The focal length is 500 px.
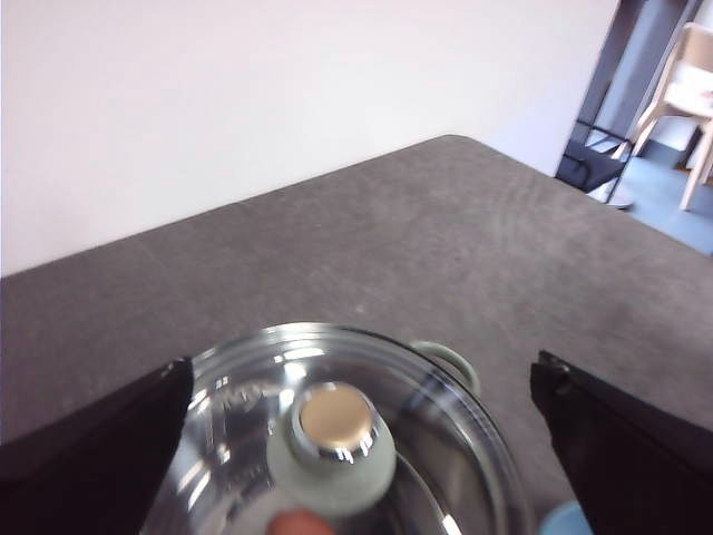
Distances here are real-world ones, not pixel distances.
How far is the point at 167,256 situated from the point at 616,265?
647 millimetres

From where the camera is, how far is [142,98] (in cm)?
59.8

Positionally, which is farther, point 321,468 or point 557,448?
point 321,468

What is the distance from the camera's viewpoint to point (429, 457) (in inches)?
15.62

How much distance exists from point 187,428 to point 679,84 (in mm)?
3205

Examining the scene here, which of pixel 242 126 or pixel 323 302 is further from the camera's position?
pixel 242 126

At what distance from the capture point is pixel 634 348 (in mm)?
632

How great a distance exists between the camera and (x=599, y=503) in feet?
0.26

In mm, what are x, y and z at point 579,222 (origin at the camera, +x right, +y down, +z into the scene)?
(366, -78, 863)

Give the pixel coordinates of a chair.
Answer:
(685, 95)

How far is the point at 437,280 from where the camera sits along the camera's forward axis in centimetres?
69.3

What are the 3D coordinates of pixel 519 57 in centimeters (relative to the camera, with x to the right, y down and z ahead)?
(35.1, -47.7, 115.0)

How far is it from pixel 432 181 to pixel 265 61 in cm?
36.7

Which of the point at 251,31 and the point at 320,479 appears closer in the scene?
the point at 320,479

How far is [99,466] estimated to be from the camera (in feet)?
0.24

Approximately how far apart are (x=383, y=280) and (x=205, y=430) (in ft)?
1.91

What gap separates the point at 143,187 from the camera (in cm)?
66.1

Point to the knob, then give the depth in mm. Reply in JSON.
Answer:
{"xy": [334, 440], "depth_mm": 267}

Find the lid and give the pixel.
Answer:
(240, 401)

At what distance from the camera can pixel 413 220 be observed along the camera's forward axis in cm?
80.8
